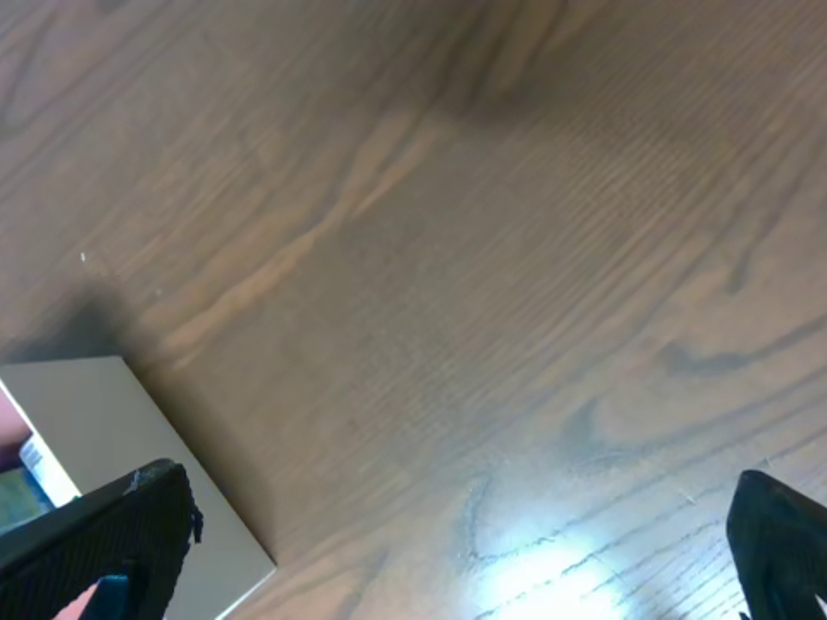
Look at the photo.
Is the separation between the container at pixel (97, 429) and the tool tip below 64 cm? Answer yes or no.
Yes
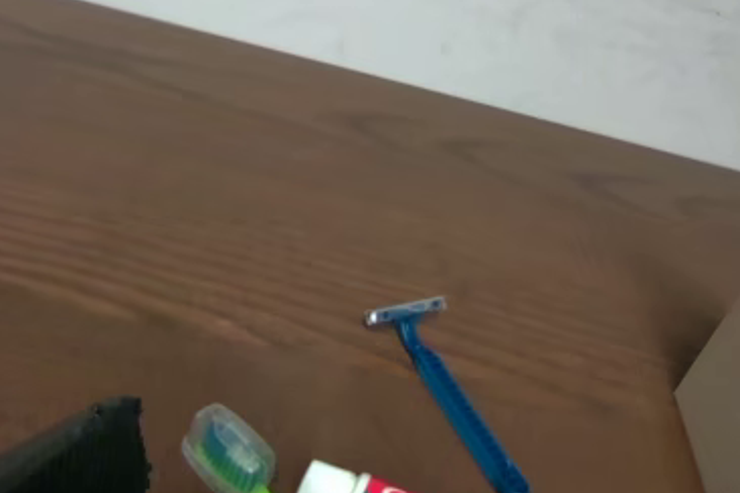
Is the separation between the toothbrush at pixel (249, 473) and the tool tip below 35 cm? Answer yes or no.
Yes
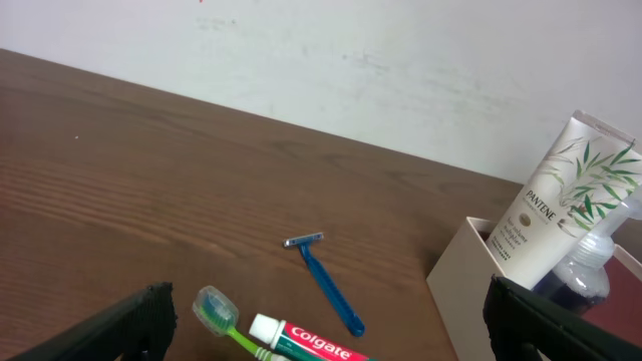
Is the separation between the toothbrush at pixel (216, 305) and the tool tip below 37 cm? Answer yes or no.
Yes
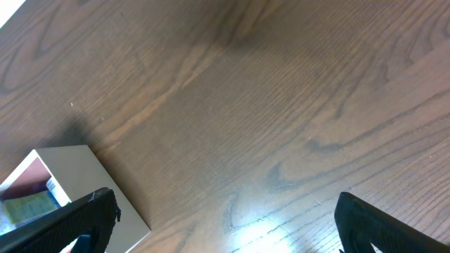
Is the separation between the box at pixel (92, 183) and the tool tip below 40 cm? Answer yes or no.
Yes
